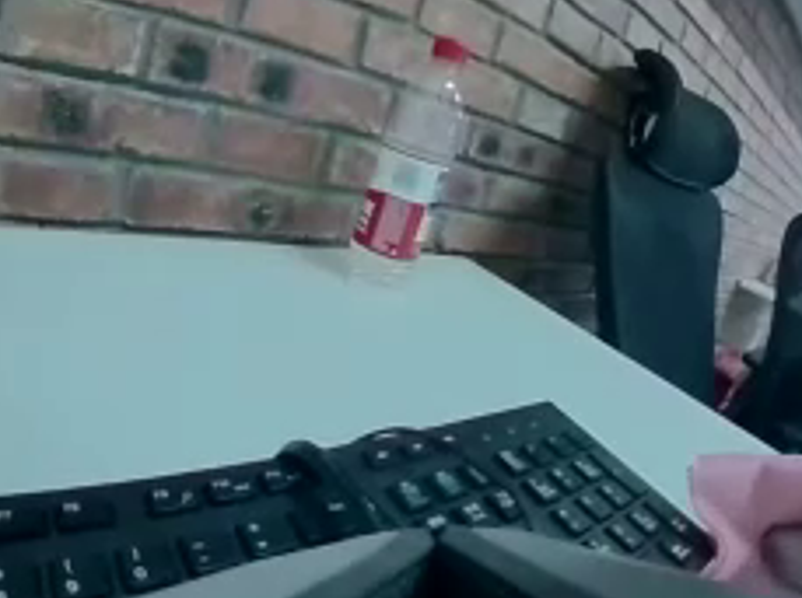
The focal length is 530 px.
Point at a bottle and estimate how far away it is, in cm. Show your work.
Pixel: (425, 127)
Edges: (375, 278), (454, 43)
Apparent size = √((454 - 375)² + (278 - 43)²) = 248 px
Physical size ≈ 21.2 cm
Distance = focal length · physical size / apparent size = 530 · 21.2 / 248 = 45.3 cm
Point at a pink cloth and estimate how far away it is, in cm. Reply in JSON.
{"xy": [744, 494], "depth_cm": 22.9}
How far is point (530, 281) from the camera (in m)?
0.82
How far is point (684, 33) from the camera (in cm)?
81.8
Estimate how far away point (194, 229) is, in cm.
45.0
